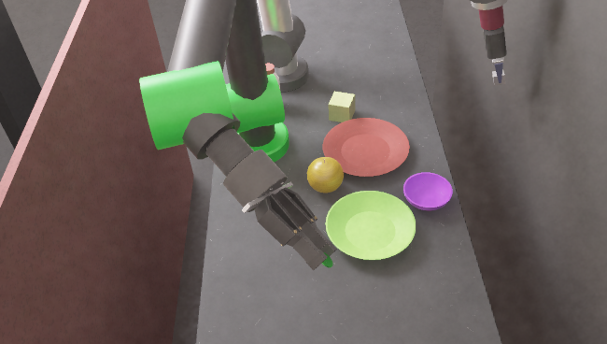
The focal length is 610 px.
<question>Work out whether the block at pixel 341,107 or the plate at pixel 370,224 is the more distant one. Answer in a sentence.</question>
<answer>The block is further.</answer>
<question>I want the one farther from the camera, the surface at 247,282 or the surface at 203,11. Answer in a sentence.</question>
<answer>The surface at 247,282, it's more distant.</answer>
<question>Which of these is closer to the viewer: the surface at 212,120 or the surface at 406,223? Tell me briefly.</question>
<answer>Looks like the surface at 212,120.</answer>
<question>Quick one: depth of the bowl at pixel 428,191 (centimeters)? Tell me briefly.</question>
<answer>Approximately 125.5 cm.</answer>
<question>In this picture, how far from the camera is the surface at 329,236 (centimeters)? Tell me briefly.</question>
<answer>Close to 116.1 cm.</answer>
